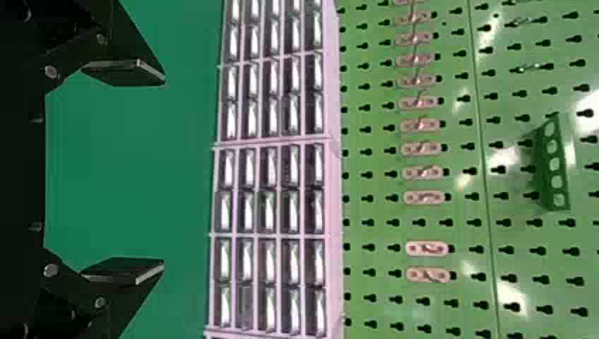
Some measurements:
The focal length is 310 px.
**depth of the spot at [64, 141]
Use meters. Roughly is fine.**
Around 0.32 m.

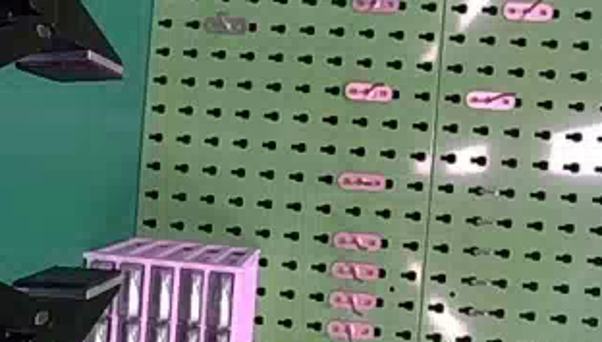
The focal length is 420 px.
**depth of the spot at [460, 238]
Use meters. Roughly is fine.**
Around 0.69 m.

